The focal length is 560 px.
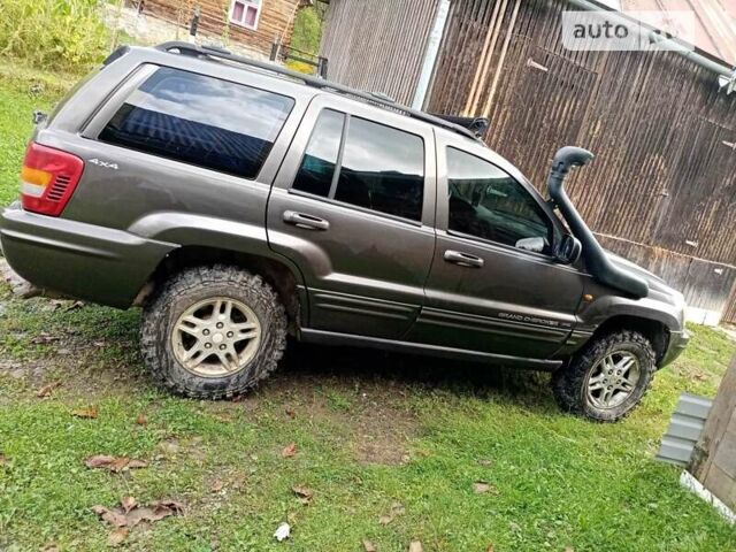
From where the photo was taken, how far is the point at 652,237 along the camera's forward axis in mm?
9891

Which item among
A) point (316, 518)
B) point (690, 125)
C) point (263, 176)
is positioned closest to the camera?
point (316, 518)

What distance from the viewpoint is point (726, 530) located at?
3.01 m

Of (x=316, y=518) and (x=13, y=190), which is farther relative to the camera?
(x=13, y=190)

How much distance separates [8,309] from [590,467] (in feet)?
13.4

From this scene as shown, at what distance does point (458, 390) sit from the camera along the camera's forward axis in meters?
4.34

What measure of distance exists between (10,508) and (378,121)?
2741 millimetres

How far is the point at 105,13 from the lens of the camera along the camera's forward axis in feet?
42.7

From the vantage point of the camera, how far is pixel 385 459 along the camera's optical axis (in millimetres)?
3248

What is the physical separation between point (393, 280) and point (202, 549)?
1838mm

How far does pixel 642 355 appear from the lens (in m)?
4.37

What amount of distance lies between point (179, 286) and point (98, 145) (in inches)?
33.6

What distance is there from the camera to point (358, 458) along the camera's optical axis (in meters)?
3.19

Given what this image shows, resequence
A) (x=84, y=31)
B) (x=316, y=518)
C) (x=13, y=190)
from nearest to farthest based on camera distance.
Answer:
1. (x=316, y=518)
2. (x=13, y=190)
3. (x=84, y=31)

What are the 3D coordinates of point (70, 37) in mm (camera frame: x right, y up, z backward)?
(-5963, 4787, -11164)

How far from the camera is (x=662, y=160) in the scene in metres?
9.41

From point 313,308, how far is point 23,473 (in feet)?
5.48

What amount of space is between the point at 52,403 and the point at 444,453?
2.25 meters

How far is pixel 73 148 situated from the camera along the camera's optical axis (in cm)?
283

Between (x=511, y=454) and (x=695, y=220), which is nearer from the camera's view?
(x=511, y=454)

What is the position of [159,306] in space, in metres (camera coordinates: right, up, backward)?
(-1.19, -0.17, -3.16)

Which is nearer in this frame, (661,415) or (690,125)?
(661,415)

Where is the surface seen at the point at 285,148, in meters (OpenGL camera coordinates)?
(-0.47, 0.73, -3.19)
